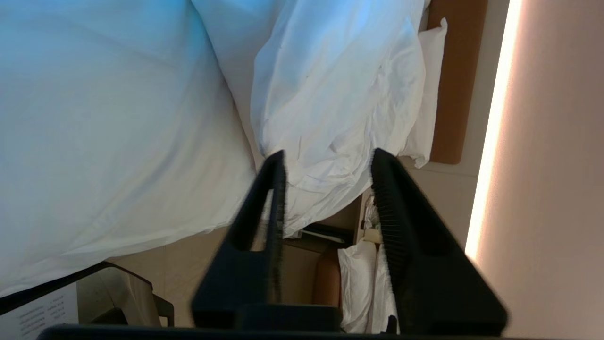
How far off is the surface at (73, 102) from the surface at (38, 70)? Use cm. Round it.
2 cm
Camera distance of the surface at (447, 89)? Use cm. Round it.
160 cm
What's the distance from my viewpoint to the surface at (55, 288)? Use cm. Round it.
46 cm
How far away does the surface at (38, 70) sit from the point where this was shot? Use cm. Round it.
13 cm
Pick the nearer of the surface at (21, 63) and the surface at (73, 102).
the surface at (21, 63)
